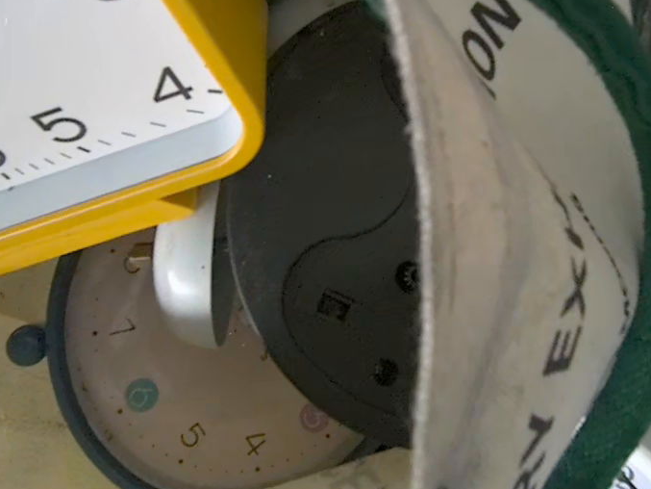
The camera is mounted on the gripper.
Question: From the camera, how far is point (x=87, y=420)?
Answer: Approximately 0.218 m.

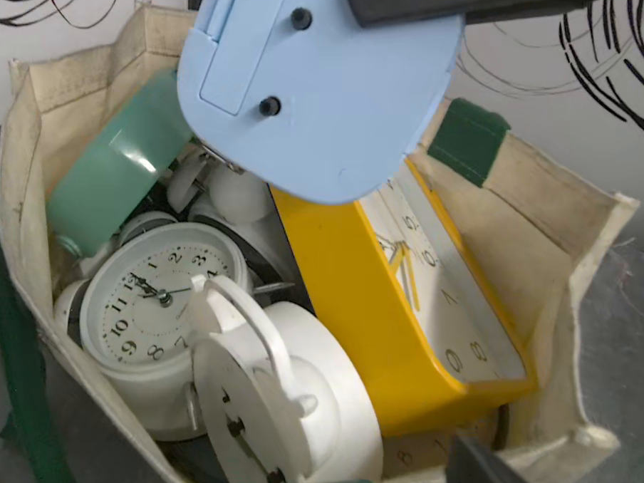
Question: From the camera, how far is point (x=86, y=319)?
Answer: Approximately 0.262 m.

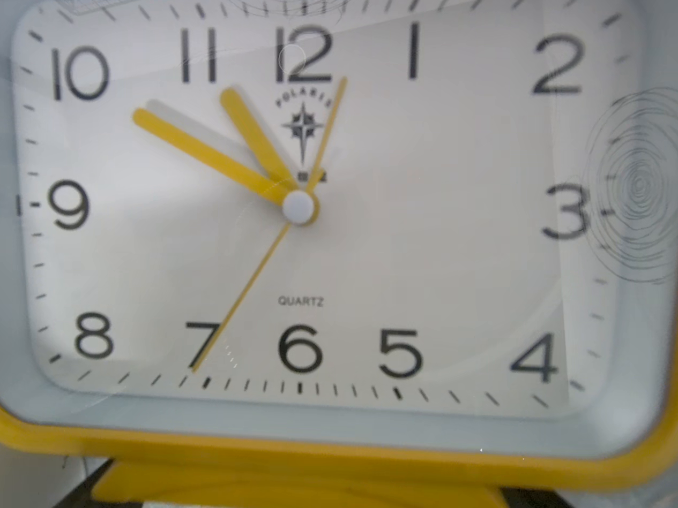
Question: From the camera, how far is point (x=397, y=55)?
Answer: Approximately 0.080 m.

